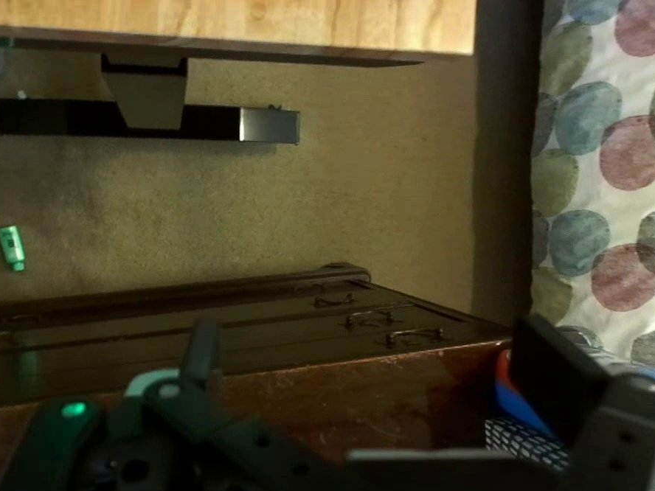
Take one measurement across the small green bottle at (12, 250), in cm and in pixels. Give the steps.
Physical span ≈ 9.9 cm
Edge pixels: (6, 226), (18, 270)
Span in the image = sqrt((18 - 6)^2 + (270 - 226)^2) = 46 px
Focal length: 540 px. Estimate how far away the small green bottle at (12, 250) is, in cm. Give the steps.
Depth = focal length * physical span / span in the image = 540 * 9.9 / 46 = 116.2 cm
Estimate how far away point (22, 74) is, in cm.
115.2
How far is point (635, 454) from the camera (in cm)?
8.7
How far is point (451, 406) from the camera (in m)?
0.562
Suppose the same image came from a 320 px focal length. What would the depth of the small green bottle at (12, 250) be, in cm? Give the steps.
Depth = focal length * physical span / span in the image = 320 * 9.9 / 46 = 68.9 cm
